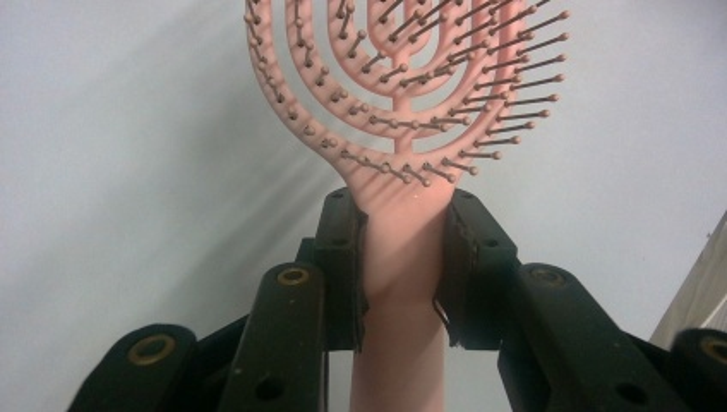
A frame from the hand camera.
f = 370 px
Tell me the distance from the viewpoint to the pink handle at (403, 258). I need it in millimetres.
Relative to the camera, the pink handle at (403, 258) sits at a depth of 92 millimetres.
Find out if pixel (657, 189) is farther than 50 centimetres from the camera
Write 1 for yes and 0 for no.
0
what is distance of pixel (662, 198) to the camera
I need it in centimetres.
Relative to the camera, pixel (662, 198) sits at a depth of 21.0 centimetres.
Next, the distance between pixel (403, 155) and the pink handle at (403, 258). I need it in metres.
The pink handle at (403, 258) lies at a distance from pixel (403, 155) of about 0.025 metres.
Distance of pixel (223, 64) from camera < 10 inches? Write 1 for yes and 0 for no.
1
